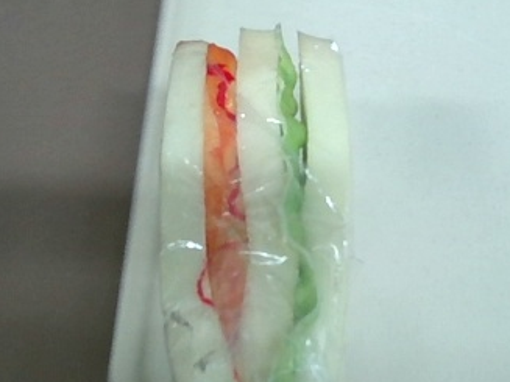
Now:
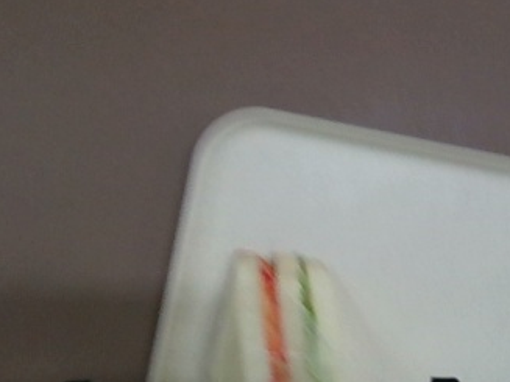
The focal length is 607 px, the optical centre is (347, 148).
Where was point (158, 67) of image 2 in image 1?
out of view
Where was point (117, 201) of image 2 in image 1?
out of view
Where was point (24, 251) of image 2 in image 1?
out of view
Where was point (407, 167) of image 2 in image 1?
out of view
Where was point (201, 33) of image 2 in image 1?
out of view
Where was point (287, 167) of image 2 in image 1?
out of view
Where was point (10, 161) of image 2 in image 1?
out of view
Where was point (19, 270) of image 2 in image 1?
out of view
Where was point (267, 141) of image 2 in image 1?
out of view
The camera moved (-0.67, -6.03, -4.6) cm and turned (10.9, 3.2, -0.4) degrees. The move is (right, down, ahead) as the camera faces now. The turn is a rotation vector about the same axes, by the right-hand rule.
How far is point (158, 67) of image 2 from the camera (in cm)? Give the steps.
Same point in image 1: out of view, so can't triangulate
Estimated depth: about 33.1 cm
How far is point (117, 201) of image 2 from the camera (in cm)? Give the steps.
Same point in image 1: out of view, so can't triangulate
Estimated depth: about 31.8 cm
